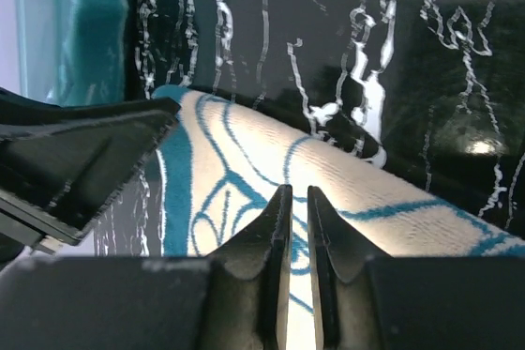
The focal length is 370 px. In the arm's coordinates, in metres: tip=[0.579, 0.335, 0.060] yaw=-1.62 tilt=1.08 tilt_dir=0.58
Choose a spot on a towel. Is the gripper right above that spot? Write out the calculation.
Towel: at (228, 157)
Going straight down, the gripper lands at: (340, 184)
Error right in the image ≈ -0.105 m
Error up in the image ≈ 0.004 m
Image right, in the arm's axes = (cos(yaw), sin(yaw)) = (cos(-1.62), sin(-1.62)) = (-0.049, -0.999)
Image up, in the arm's axes = (-sin(yaw), cos(yaw)) = (0.999, -0.049)
Move = error right × image right + error up × image up = -0.105 × (-0.049, -0.999) + 0.004 × (0.999, -0.049) = (0.009, 0.105) m
New position = tip + move = (0.579, 0.335) + (0.009, 0.105) = (0.588, 0.440) m
Length of the move = √(0.009² + 0.105²) = 0.105 m
Lined up (within 0.02 m)? 0.105 ≥ 0.02, so no
